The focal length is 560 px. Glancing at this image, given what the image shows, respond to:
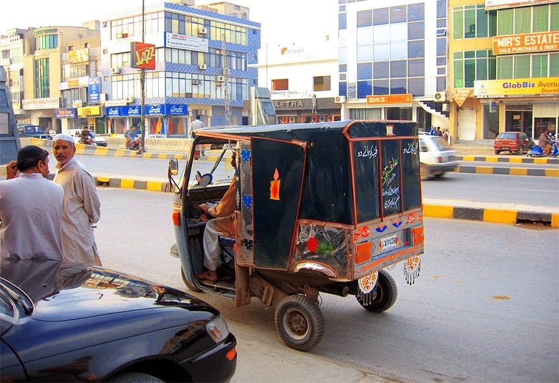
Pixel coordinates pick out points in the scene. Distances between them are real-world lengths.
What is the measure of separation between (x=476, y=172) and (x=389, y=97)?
960 inches

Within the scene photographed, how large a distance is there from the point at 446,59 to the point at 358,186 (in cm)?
3919

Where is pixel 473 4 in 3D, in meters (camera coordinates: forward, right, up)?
(38.62, 13.26, 12.84)

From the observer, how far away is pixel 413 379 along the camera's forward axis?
13.2ft

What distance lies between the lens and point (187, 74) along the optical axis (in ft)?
204

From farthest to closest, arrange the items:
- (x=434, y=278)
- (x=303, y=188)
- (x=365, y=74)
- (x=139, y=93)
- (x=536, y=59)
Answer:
(x=139, y=93)
(x=365, y=74)
(x=536, y=59)
(x=434, y=278)
(x=303, y=188)

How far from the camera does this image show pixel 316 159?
4359mm

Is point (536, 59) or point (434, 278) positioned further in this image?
point (536, 59)

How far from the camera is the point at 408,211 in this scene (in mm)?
4980

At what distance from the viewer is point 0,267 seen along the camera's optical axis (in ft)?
12.9

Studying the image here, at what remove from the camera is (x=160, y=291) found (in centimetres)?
335

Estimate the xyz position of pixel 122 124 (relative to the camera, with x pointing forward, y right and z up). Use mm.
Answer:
(64062, -17793, 7662)

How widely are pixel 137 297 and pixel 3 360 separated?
0.91 m

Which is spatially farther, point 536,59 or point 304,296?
point 536,59

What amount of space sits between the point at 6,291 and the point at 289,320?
237 cm

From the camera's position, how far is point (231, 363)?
3.29 m

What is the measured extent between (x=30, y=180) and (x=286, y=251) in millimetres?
2049

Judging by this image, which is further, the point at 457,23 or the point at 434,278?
the point at 457,23

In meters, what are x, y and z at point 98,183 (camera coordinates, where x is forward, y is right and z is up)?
(15.46, -4.95, 0.23)

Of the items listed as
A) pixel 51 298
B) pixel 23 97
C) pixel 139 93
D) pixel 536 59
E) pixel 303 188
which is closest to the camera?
pixel 51 298

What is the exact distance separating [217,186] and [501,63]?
119 feet

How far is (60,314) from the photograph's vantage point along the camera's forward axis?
2729mm

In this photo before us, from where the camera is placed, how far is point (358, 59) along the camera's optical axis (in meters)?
44.7
